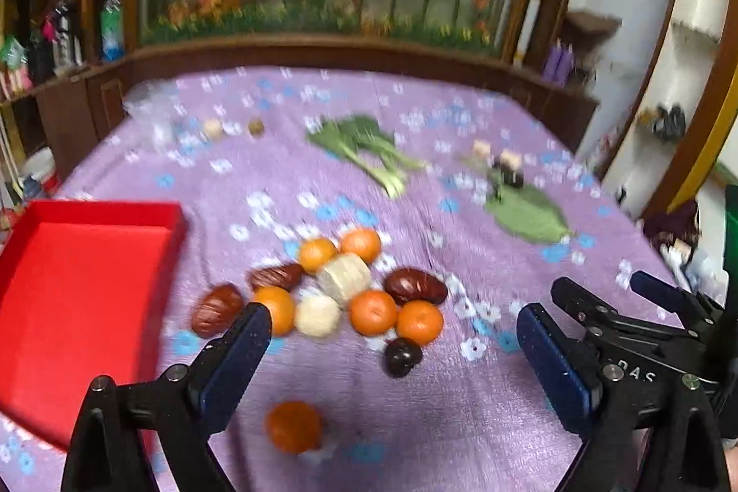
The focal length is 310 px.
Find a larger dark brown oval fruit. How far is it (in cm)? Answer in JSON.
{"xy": [415, 286], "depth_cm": 23.1}
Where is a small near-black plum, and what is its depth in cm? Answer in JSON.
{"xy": [402, 358], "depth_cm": 18.9}
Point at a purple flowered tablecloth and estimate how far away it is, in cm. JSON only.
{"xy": [346, 382], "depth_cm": 18.6}
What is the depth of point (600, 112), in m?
1.419
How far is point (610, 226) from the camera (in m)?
0.387
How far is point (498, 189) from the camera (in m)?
0.376
